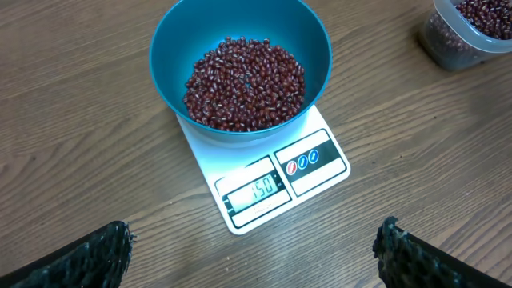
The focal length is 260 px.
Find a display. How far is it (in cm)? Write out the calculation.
Pixel: (262, 188)
Opposite edges: (231, 204), (274, 181)
Size in the image = sqrt((274 - 231)^2 + (204 - 181)^2) = 49 px
Real size ≈ 5.2 cm
Distance from the camera = focal length * real size / size in the image = 260 * 5.2 / 49 = 27.6 cm
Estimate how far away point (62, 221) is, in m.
0.28
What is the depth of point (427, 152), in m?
0.32
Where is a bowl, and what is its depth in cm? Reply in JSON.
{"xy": [196, 25], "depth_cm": 28.3}
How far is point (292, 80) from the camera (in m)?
0.28
